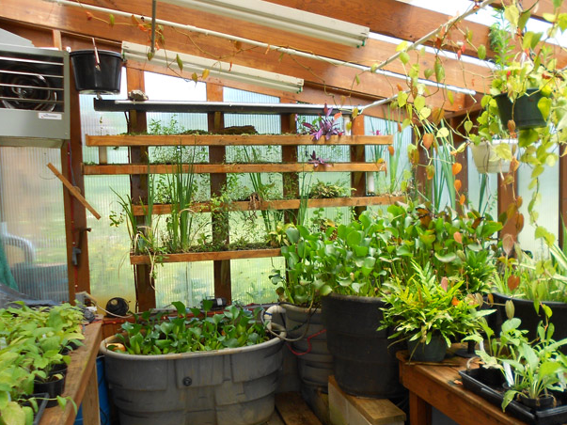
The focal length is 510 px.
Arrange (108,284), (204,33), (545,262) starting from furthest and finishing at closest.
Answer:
1. (108,284)
2. (204,33)
3. (545,262)

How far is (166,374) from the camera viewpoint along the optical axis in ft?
8.87

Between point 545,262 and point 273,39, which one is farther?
point 273,39

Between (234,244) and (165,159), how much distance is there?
714mm

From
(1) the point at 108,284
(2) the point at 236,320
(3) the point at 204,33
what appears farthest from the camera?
(1) the point at 108,284

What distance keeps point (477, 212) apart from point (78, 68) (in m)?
2.34

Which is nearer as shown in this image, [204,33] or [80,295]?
[204,33]

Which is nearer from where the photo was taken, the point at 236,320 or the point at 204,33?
the point at 204,33

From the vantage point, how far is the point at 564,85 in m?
1.39

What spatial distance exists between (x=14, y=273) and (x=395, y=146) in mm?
2906

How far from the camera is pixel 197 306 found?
3665 mm

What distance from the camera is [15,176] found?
3516 mm

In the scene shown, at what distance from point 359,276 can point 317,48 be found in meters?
1.63

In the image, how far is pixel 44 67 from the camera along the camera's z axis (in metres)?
2.96

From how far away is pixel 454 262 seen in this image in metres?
2.11

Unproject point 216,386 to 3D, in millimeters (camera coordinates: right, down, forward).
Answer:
(-361, 951, 2788)

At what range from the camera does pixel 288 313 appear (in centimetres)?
296

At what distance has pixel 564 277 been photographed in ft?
5.00

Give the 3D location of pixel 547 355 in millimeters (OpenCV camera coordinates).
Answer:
(773, 419, 1446)

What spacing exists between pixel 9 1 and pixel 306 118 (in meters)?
2.11

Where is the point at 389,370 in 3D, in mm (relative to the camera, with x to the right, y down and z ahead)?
(474, 706, 2240)

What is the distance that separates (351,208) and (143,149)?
59.4 inches

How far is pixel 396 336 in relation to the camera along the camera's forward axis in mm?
2059
